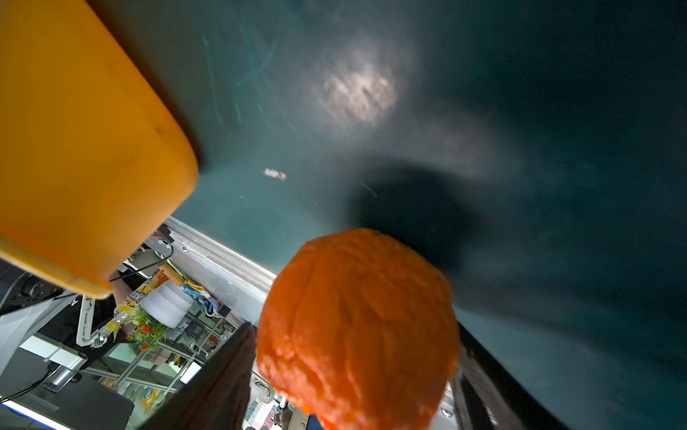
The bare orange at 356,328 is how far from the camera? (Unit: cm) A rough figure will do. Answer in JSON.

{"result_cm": 6}

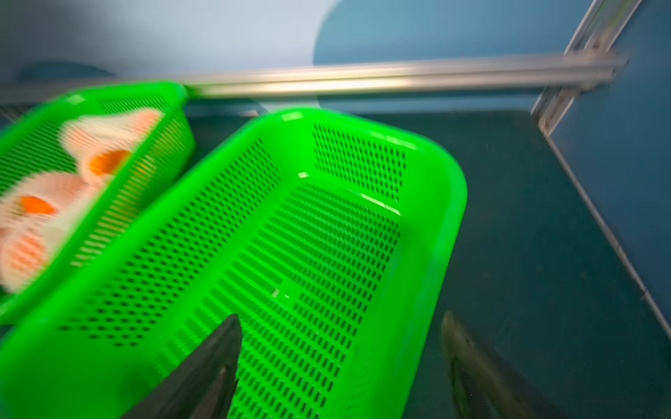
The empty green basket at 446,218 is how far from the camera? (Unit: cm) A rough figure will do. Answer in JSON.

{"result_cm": 21}

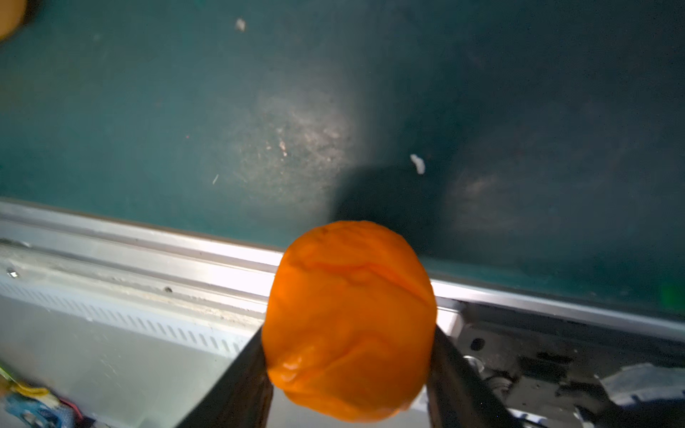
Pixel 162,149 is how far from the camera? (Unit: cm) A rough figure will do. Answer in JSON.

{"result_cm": 13}

